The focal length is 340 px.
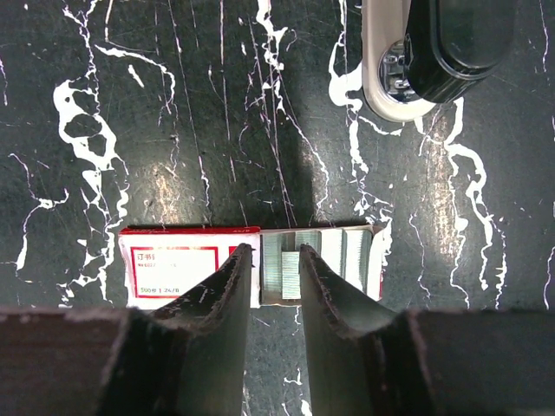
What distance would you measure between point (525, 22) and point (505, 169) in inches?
2.70

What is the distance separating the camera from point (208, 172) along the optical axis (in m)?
0.17

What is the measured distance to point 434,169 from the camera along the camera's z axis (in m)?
0.17

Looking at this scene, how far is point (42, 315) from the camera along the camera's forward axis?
0.03 m

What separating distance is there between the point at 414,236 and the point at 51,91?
19.2 cm

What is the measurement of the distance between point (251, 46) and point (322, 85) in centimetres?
3.7

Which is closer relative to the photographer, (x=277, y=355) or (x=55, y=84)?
(x=55, y=84)

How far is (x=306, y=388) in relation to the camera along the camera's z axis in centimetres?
19.3

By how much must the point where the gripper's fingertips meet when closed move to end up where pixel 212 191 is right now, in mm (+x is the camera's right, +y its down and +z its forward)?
(-32, -30, 20)

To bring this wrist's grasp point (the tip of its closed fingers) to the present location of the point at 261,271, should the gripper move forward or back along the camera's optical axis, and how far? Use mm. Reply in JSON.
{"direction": "forward", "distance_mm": 23}

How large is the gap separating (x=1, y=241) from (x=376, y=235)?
19.3cm

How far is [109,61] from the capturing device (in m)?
0.16

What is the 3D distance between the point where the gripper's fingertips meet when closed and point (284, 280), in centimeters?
2.7

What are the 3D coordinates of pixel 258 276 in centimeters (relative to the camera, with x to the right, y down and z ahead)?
(-1.1, 3.3, 17.0)

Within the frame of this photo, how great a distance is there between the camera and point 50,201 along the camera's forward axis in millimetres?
168

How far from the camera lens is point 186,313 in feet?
0.25

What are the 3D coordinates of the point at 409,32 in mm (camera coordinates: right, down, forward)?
(46, -63, 119)

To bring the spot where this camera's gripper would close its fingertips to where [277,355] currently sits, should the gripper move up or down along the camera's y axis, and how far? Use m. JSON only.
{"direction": "down", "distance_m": 0.061}

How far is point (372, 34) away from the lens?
0.15 meters

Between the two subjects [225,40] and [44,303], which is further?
[44,303]

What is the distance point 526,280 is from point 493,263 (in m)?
0.02

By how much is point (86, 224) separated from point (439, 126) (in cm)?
18.3

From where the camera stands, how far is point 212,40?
156mm

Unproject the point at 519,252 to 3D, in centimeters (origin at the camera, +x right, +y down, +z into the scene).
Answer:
(12.8, 2.2, 18.0)

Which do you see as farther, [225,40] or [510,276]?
[510,276]
